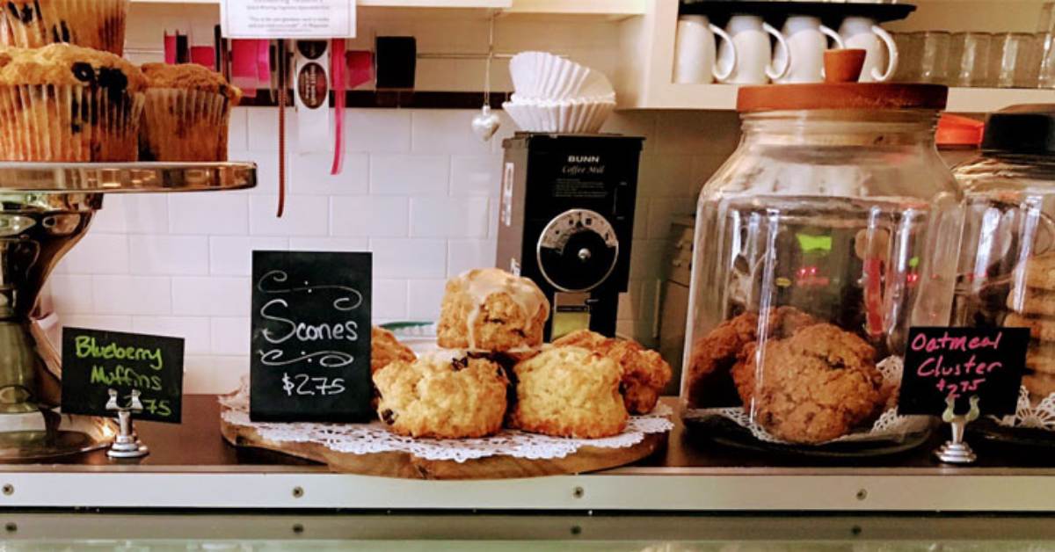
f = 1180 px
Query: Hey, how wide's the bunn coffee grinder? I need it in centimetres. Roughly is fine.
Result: 17 cm.
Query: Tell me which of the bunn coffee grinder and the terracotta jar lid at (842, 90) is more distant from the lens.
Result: The bunn coffee grinder.
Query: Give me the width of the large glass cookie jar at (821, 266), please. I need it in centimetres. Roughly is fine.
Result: 20 cm.
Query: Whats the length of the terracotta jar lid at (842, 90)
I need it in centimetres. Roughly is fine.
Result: 15 cm.
